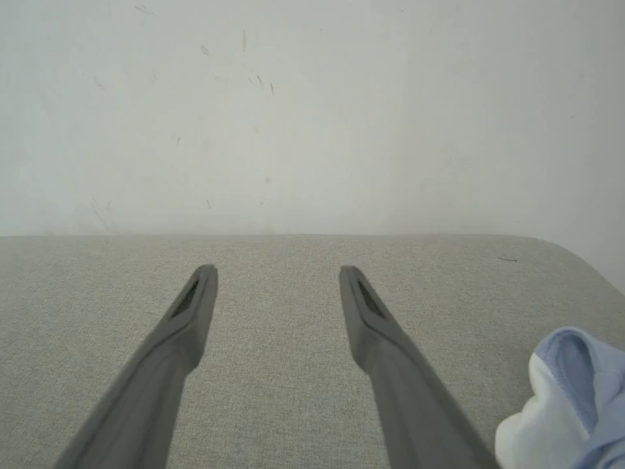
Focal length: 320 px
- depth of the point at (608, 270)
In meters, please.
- 0.603 meters.
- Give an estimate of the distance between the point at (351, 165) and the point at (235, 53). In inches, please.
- 9.9 inches.
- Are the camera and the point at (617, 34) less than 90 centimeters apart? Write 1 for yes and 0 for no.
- 1
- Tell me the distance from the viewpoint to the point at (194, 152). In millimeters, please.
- 573 millimeters.
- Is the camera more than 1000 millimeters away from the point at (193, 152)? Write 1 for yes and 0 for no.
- 0
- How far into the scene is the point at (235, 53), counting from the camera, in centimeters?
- 49.1 centimeters.
